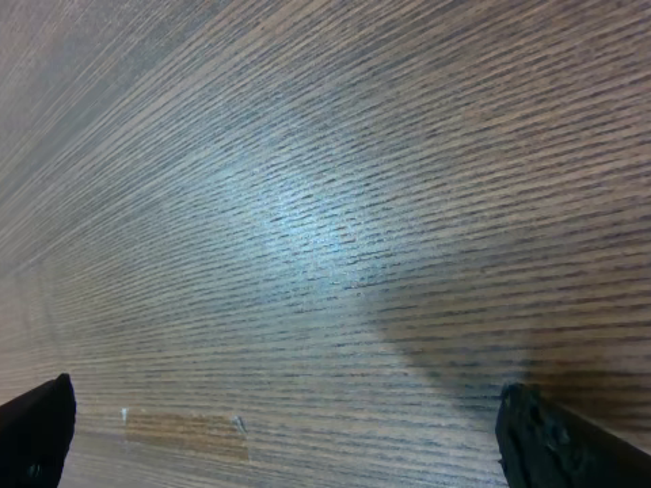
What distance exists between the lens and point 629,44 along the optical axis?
0.296ft

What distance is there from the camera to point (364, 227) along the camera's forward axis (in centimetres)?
12.6

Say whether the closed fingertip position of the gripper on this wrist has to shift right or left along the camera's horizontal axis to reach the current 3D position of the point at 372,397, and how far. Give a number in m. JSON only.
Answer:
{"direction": "right", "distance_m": 0.022}

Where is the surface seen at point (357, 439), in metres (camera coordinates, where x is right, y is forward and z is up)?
(0.009, 0.135, -0.060)

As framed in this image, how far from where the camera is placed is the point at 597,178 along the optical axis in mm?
95

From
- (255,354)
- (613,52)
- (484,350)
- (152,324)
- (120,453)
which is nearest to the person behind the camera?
(613,52)

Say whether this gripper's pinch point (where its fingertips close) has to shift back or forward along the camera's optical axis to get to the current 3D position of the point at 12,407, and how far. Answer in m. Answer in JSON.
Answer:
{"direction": "back", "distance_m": 0.022}

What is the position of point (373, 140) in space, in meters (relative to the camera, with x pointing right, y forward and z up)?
(0.013, 0.122, 0.028)

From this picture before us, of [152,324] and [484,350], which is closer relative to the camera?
[484,350]

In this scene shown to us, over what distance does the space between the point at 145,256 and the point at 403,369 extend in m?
0.121

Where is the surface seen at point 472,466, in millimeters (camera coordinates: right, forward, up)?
(38, 116, -57)

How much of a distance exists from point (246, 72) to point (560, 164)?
0.321 feet

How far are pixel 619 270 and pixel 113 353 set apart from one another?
8.17 inches

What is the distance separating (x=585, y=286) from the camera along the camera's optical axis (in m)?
0.099

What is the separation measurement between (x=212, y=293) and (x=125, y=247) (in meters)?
0.060

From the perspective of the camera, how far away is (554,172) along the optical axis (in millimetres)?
100

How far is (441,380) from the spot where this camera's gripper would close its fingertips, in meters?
0.045

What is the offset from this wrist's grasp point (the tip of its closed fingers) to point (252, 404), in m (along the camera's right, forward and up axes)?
(-0.018, 0.064, -0.024)

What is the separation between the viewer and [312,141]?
13.3 centimetres

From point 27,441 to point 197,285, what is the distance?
0.319ft

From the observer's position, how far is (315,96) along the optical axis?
131 mm

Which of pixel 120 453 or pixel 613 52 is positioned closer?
pixel 613 52

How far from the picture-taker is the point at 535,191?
0.334 ft

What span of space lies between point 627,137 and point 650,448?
0.063 m

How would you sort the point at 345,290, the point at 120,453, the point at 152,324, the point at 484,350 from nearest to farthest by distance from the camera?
the point at 484,350, the point at 345,290, the point at 152,324, the point at 120,453

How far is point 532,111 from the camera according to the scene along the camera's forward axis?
0.101m

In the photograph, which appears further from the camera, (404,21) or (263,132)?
(263,132)
